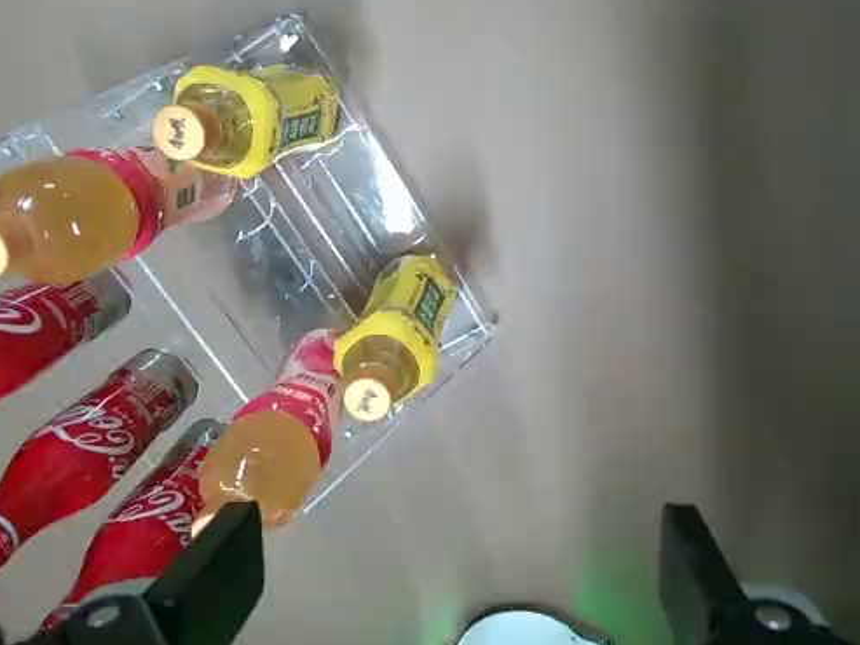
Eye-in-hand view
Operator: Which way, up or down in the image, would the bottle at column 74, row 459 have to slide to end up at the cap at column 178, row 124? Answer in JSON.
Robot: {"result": "up"}
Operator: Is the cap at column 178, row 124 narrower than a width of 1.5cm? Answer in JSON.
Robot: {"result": false}
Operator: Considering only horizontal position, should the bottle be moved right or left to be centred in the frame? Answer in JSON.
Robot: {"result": "right"}
